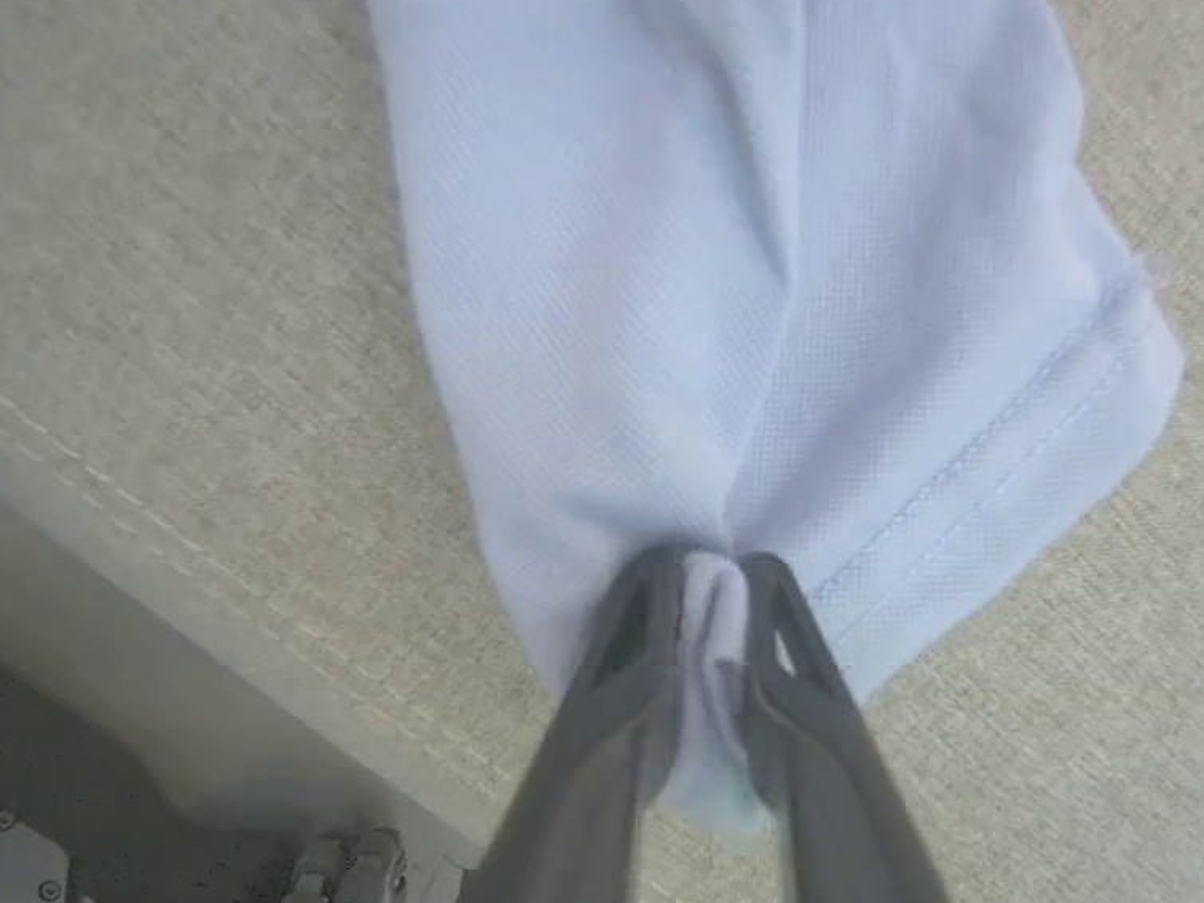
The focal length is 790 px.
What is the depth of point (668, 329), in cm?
10.8
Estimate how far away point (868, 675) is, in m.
0.132
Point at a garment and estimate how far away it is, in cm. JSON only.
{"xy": [799, 342], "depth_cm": 11.8}
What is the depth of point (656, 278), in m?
0.108
